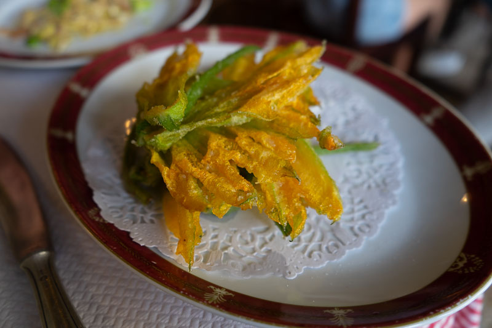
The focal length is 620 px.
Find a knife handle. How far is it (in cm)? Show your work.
Location: (50, 292)
Edges: (32, 254), (66, 327)
Apparent span = sqrt((66 - 32)**2 + (327 - 254)**2) = 81 px
Actual span ~ 3.8 cm
Distance = focal length * actual span / apparent span = 620 * 3.8 / 81 = 29.1 cm
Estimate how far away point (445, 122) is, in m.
0.393
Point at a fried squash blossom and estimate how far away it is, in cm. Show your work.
Location: (231, 141)
Edges: (124, 159), (329, 128)
Apparent span = sqrt((329 - 124)**2 + (159 - 128)**2) = 207 px
Actual span ~ 10.2 cm
Distance = focal length * actual span / apparent span = 620 * 10.2 / 207 = 30.6 cm
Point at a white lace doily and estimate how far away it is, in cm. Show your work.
Location: (254, 229)
Edges: (106, 219), (399, 180)
Apparent span = sqrt((399 - 106)**2 + (219 - 180)**2) = 296 px
Actual span ~ 15.8 cm
Distance = focal length * actual span / apparent span = 620 * 15.8 / 296 = 33.1 cm
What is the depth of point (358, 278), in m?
0.311
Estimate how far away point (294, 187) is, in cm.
30.1
